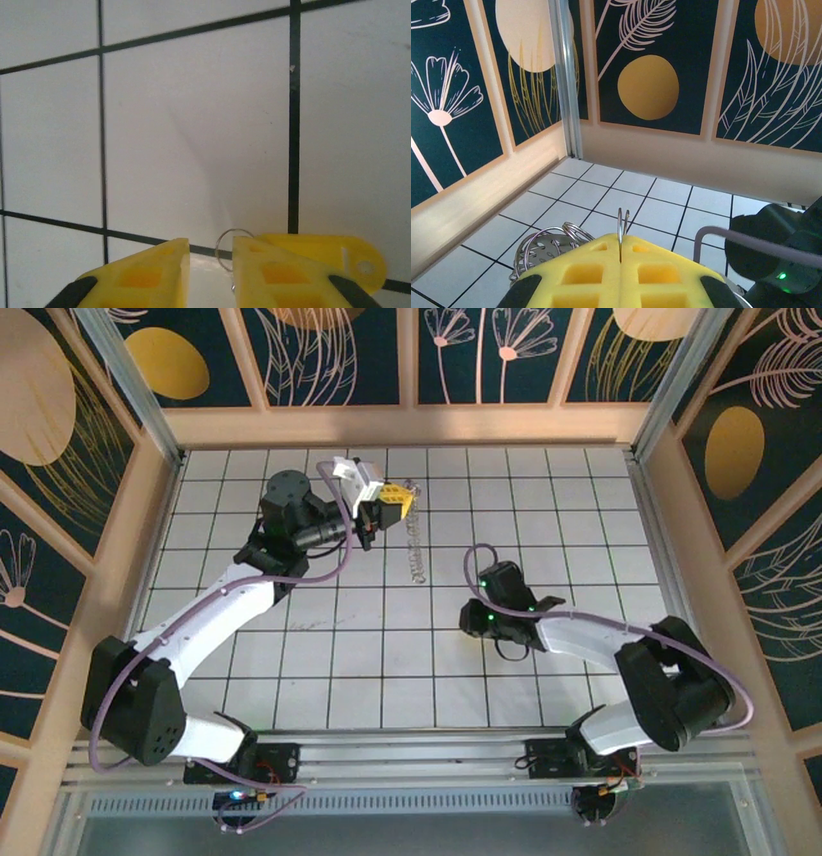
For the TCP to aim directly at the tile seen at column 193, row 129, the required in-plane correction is 0.8cm to the left and 3.2cm up.
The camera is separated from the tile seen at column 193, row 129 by 11.5cm.
